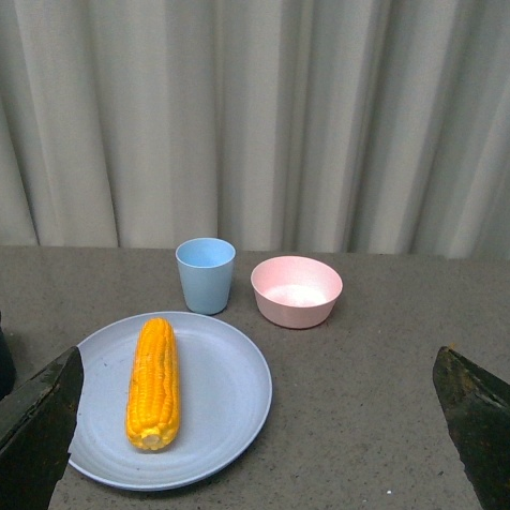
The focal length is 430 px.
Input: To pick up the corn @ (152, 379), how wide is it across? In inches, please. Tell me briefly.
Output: The physical width of the corn @ (152, 379) comes out to 1.9 in.
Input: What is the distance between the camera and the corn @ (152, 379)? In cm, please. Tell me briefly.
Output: Looking through the camera, the corn @ (152, 379) is about 40.6 cm away.
